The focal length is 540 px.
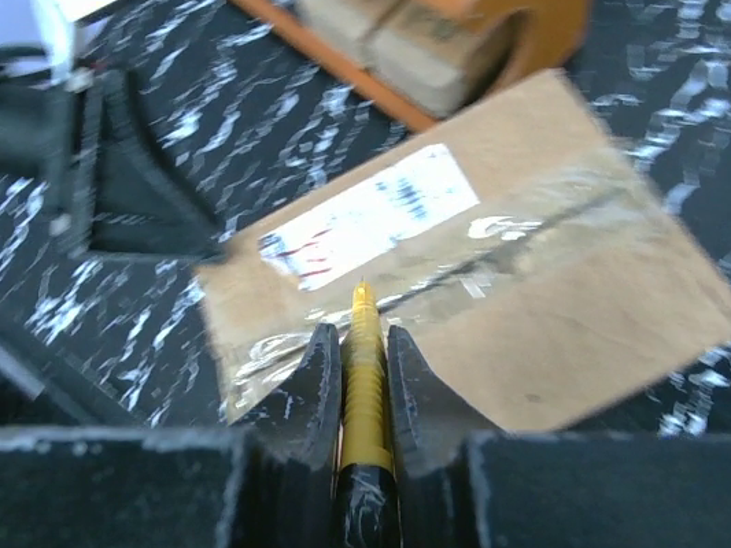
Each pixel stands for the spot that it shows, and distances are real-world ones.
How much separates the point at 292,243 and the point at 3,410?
1.431ft

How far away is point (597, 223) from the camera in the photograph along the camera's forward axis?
282 millimetres

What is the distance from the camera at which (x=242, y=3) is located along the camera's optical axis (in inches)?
25.85

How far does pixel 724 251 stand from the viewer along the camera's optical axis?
43.7cm

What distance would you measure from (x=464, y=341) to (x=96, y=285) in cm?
47.8

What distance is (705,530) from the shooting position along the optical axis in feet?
0.100

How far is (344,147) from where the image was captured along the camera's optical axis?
0.572 metres

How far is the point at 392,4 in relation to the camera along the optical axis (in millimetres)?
522

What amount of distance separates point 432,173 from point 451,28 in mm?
246

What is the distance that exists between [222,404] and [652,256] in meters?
0.398

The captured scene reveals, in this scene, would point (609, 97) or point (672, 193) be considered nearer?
point (672, 193)

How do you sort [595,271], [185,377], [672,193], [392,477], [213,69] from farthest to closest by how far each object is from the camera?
[213,69]
[185,377]
[672,193]
[595,271]
[392,477]

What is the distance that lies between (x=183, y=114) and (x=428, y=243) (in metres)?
0.465

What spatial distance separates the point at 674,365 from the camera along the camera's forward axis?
0.254m

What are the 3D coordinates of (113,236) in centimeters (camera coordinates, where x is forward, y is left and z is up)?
(30.0, 14.0, 2.1)

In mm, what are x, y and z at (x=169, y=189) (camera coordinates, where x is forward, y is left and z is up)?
(303, 110, 47)

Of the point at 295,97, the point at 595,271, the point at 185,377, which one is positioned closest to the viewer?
the point at 595,271

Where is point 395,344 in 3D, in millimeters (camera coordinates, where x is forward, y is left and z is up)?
(123, -7, -16)

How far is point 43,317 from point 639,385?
24.03 inches

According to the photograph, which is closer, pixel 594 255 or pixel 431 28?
pixel 594 255

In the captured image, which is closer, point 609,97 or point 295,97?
point 609,97

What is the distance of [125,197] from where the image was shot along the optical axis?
0.297m

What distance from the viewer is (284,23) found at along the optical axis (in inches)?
24.43
